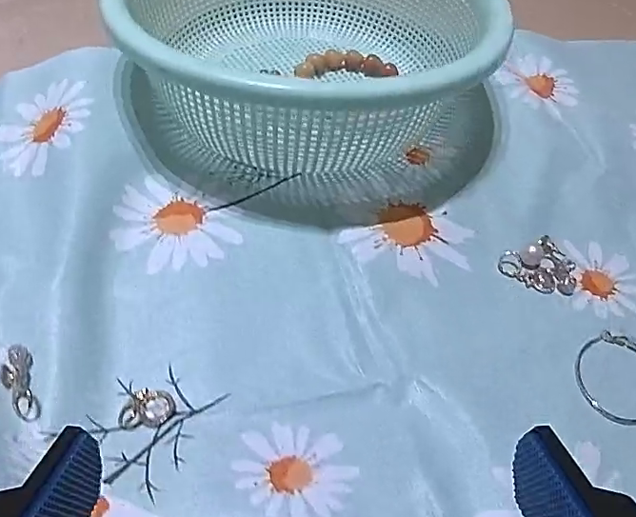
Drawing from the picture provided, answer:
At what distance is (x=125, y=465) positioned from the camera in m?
0.19

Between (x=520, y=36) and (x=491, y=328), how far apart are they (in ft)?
0.79

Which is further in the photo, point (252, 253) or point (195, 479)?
point (252, 253)

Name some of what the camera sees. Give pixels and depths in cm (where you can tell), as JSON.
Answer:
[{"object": "mint green mesh basket", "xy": [430, 86]}, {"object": "orange bead bracelet", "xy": [345, 64]}, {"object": "daisy cloth", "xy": [307, 400], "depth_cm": 21.2}]

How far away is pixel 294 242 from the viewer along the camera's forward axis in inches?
10.23

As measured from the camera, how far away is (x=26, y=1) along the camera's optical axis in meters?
0.39

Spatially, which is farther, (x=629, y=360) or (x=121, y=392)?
(x=629, y=360)

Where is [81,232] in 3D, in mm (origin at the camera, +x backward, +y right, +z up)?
(-242, -103, 12)

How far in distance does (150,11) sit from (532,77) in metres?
0.24

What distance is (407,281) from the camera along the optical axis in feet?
0.83

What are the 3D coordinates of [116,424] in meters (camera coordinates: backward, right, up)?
(-0.198, -0.073, -0.060)

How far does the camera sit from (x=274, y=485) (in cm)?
18.9

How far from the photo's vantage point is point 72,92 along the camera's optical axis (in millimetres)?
284

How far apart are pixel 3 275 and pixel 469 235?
21.3 cm

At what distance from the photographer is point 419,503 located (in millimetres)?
187

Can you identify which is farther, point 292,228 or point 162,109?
point 162,109

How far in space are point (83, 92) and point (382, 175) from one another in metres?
0.16

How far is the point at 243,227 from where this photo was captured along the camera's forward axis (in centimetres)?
26.2
